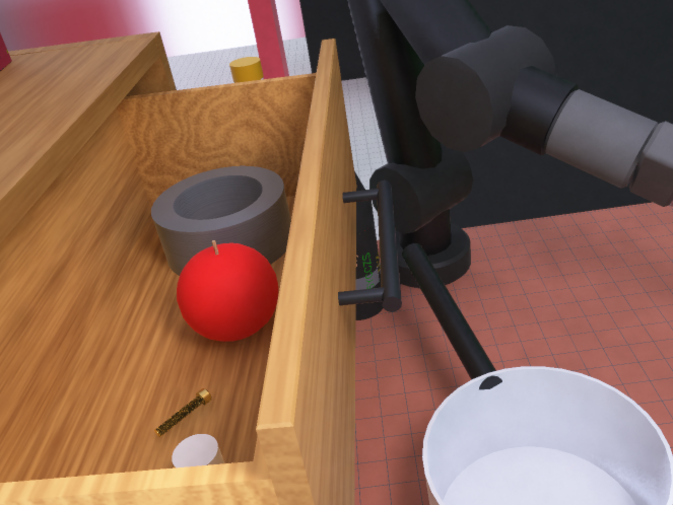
straight-line distance the pot at pixel column 538, row 450 to the bolt at pixel column 184, row 412 (metres):
0.32
closer to viewer the bolt at pixel column 184, row 412 vs the spot at pixel column 452, row 491:
bolt at pixel column 184, row 412
viewer distance to the spot at pixel column 614, row 57 (metres):
1.57
